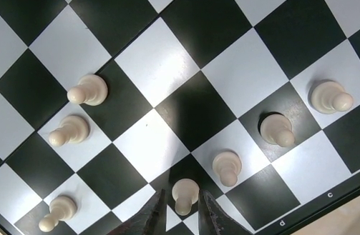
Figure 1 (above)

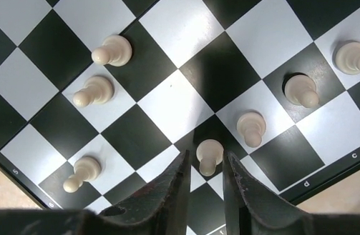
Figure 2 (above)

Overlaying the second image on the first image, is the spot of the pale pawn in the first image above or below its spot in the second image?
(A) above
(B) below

(B)

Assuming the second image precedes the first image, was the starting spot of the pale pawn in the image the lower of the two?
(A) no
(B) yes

(A)

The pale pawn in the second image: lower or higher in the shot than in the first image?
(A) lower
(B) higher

(B)

